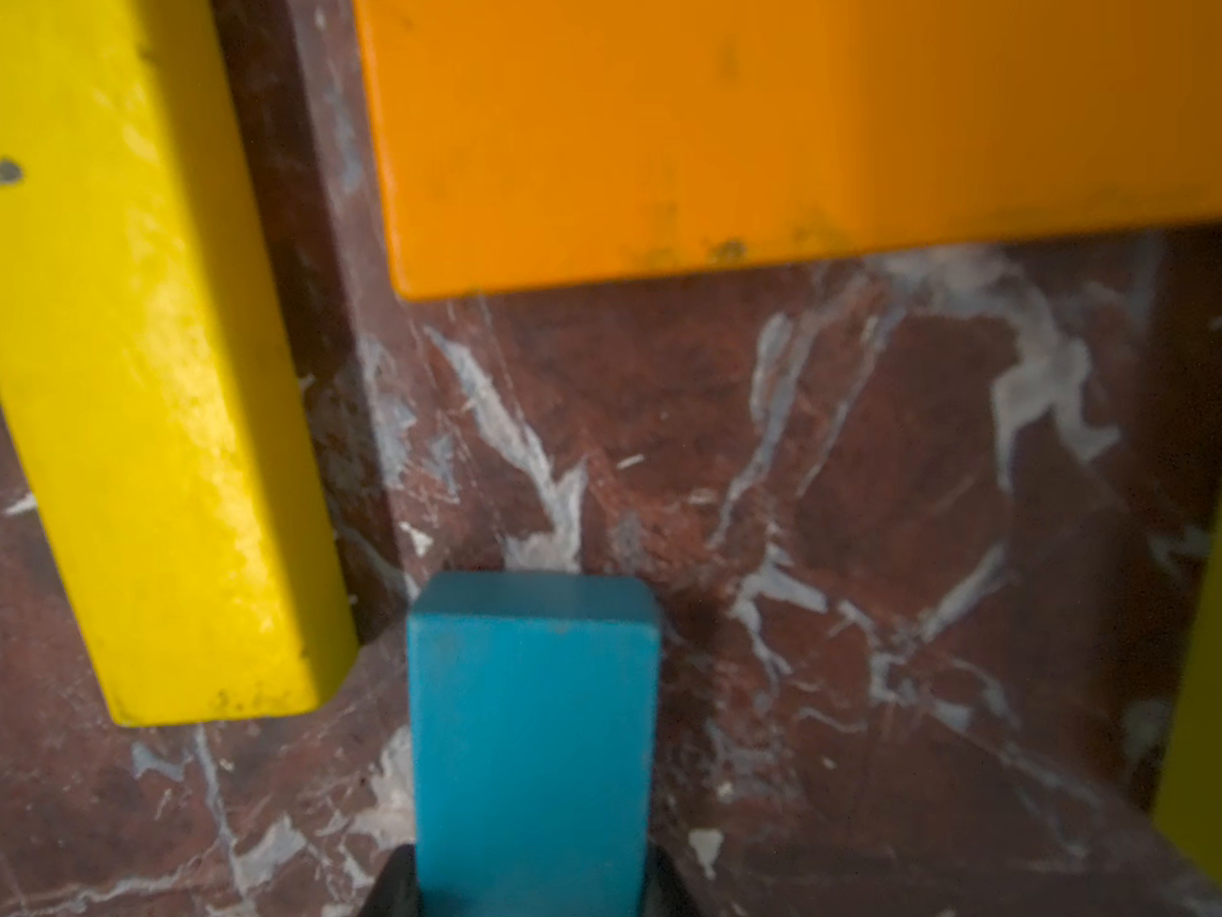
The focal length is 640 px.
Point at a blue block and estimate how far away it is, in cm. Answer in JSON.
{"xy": [528, 649], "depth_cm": 7.2}
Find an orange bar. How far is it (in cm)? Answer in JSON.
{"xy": [641, 107], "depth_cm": 5.8}
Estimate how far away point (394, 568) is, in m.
0.088
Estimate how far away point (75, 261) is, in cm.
6.7
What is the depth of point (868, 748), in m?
0.088
